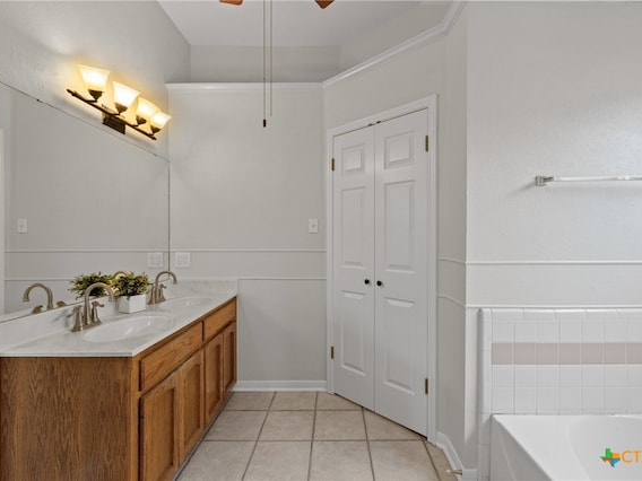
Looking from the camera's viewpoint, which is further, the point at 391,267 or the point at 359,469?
the point at 391,267

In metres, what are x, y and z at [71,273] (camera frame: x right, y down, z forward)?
(-1.27, 0.17, 1.86)

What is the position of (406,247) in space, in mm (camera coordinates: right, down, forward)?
(565, 48, 2306)

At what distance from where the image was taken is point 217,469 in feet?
6.39

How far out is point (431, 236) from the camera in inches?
84.6

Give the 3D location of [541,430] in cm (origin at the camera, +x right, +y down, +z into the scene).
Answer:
(102, 88, 159)

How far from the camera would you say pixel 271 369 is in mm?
2924

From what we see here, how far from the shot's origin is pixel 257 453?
207 cm

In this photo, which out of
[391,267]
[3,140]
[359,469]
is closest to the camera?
[3,140]

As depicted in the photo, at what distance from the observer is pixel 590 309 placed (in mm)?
1733

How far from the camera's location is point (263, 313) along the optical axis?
2.93 m

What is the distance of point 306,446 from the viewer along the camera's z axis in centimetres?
212

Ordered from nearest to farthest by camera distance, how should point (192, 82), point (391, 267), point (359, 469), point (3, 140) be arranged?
point (3, 140), point (359, 469), point (391, 267), point (192, 82)

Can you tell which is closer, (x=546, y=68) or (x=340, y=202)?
(x=546, y=68)

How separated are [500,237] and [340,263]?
1.25 meters

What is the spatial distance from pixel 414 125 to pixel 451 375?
1.54 meters

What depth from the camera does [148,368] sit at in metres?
1.53

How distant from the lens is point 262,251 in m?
2.93

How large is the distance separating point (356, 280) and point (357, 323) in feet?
1.05

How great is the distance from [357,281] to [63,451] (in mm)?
1825

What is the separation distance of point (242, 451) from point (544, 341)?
5.85 feet

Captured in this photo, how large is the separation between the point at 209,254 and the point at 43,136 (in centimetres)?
143

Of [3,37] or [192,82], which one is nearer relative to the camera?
[3,37]
